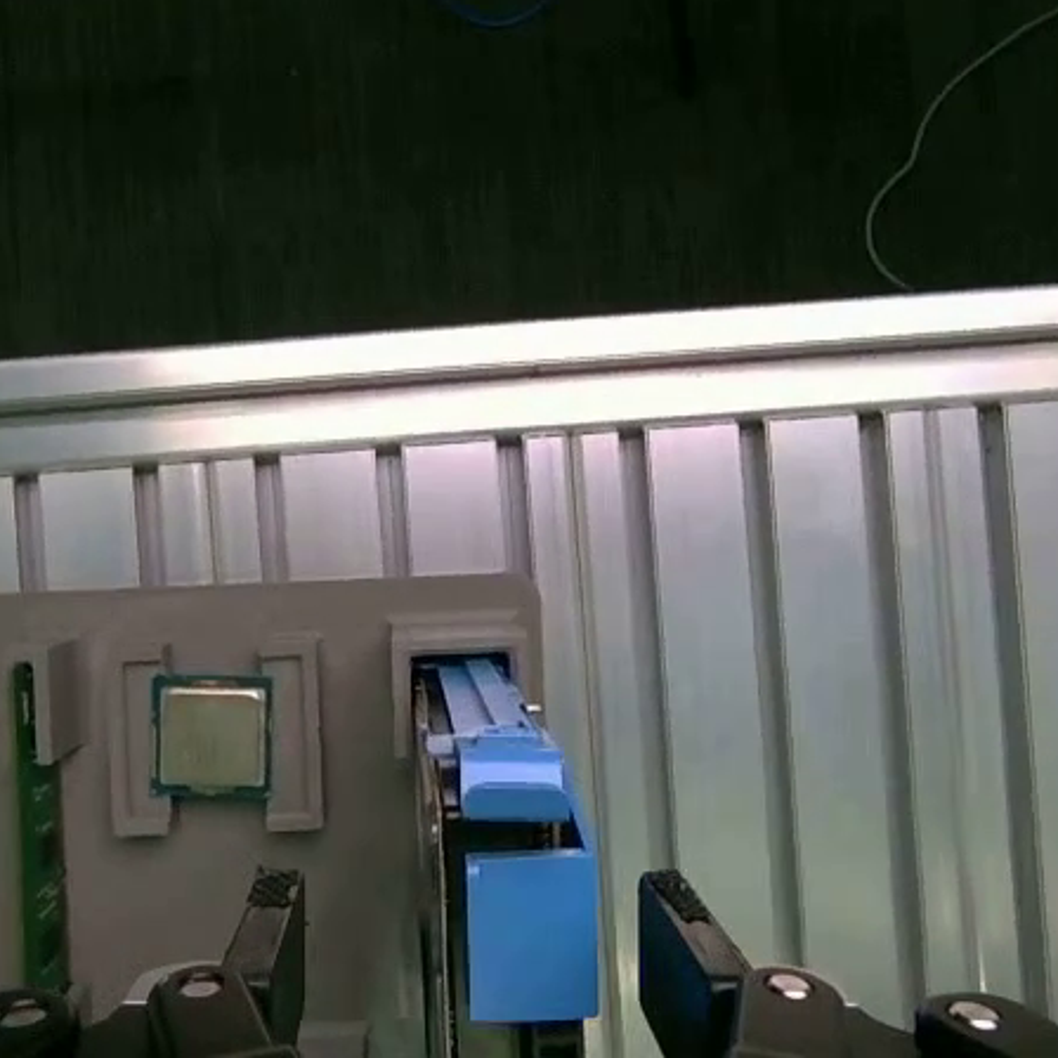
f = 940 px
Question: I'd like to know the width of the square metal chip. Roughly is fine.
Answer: Around 35 mm, I'd say.

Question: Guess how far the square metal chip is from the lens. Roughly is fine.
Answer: Estimated at 284 mm.

